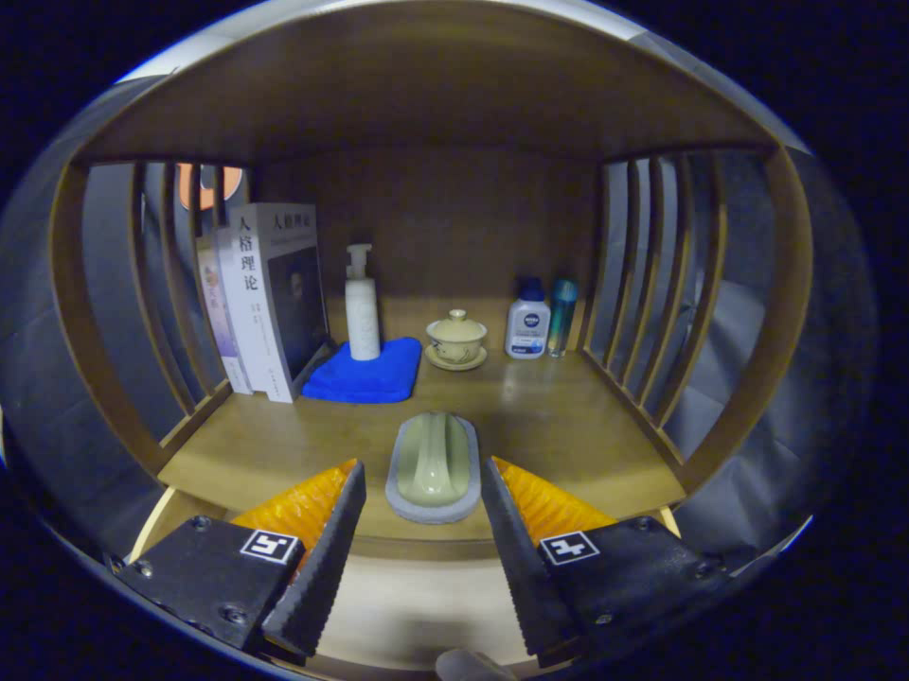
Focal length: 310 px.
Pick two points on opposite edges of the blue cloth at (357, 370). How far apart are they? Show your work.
Real size ≈ 13.5 cm
Opposite edges: (314, 370), (417, 370)
Size in pixels = 417 - 314 = 103 px
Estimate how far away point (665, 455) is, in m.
0.226
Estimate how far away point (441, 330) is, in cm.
41.3
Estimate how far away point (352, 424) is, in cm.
31.6
